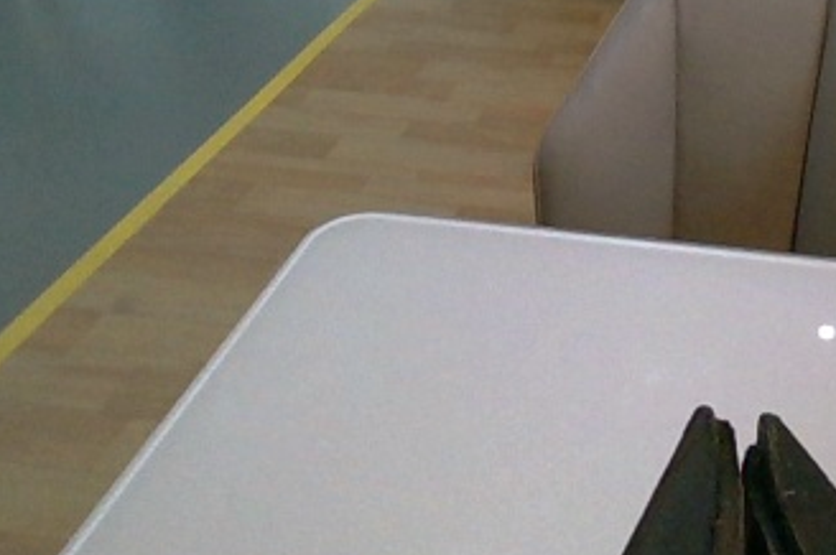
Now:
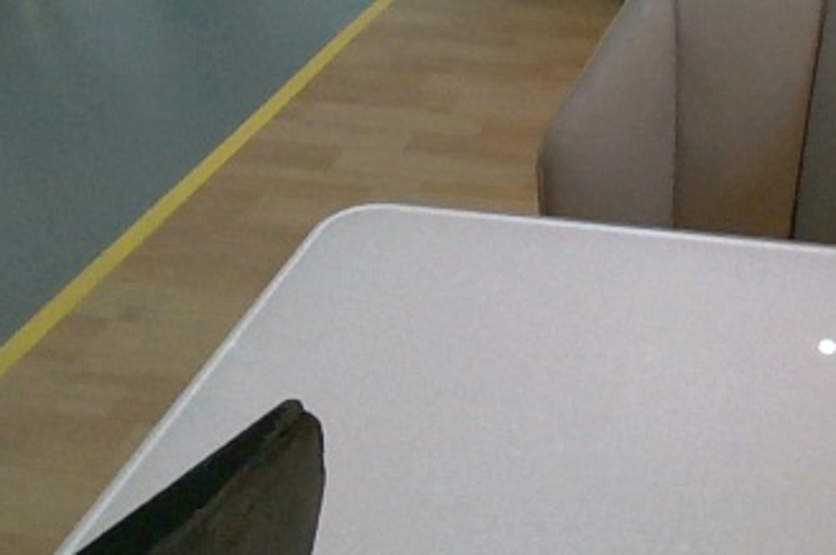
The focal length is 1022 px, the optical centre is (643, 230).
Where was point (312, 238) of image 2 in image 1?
[302, 248]
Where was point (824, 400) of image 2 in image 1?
[827, 426]
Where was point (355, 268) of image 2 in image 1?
[346, 282]
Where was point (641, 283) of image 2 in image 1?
[639, 298]
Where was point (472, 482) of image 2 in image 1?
[465, 514]
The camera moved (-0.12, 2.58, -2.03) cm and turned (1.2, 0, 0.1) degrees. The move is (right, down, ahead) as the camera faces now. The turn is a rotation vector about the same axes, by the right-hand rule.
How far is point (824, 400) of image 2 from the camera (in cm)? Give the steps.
In image 1: (827, 426)
Lens distortion: small
With the camera's turn undone = (827, 426) rotated by (-1.2, 0, -0.1) degrees = (828, 448)
Disparity in y = 448 - 400 = 48 px
Pixels from centre = 448 - 230 = 218 px
Depth = (focal length × move down - pixels from centre × move ahead) / disparity = (1022 × 2.58 - 218 × (-2.03)) / 48 = (2636.76 - (-442.54)) / 48 = 3079.3 / 48 = 64.2 cm
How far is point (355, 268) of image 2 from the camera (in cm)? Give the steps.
In image 1: (346, 282)
Lens distortion: small
With the camera's turn undone = (346, 282) rotated by (-1.2, 0, -0.1) degrees = (346, 304)
Disparity in y = 304 - 268 = 36 px
Pixels from centre = 304 - 230 = 74 px
Depth = (focal length × move down - pixels from centre × move ahead) / disparity = (1022 × 2.58 - 74 × (-2.03)) / 36 = (2636.76 - (-150.22)) / 36 = 2786.98 / 36 = 77.4 cm
